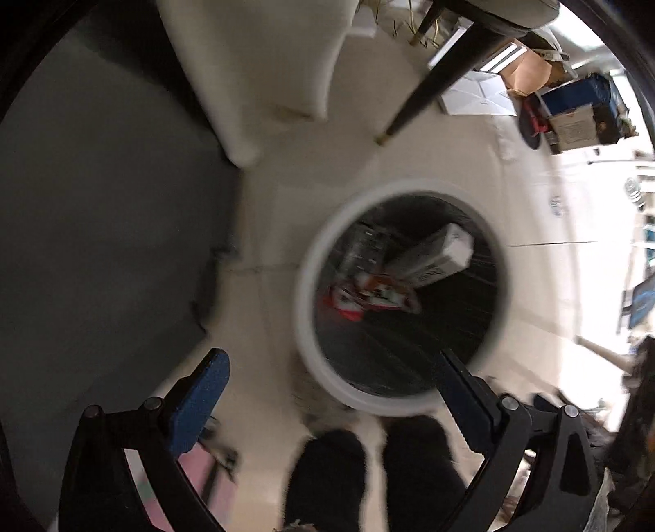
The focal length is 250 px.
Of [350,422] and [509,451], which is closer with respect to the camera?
[509,451]

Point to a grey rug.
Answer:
(102, 246)

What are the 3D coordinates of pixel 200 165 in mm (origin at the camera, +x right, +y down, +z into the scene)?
(-172, -147, 275)

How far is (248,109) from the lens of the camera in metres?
0.257

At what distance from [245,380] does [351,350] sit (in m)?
0.320

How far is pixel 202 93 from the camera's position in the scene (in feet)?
0.599

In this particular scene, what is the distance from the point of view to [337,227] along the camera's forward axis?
22.1 centimetres

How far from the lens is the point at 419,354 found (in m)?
0.326

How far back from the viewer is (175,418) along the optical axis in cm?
6.2

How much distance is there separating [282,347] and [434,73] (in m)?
0.529

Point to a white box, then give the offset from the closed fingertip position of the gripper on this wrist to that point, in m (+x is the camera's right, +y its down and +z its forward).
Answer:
(434, 256), offset (0.112, -0.059, 0.132)

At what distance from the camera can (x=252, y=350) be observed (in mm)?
503

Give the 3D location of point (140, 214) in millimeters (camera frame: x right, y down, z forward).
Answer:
(-181, -60, 183)

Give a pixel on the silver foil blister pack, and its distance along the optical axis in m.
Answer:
[362,250], 0.391 m

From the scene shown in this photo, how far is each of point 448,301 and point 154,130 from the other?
0.406 metres

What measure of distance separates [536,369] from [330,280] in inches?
31.55

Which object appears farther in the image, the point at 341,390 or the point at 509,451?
the point at 341,390

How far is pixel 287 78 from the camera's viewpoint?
0.182 meters

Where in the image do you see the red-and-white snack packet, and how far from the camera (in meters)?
[369, 299], 0.401 meters

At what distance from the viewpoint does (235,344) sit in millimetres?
497

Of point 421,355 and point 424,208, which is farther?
point 421,355
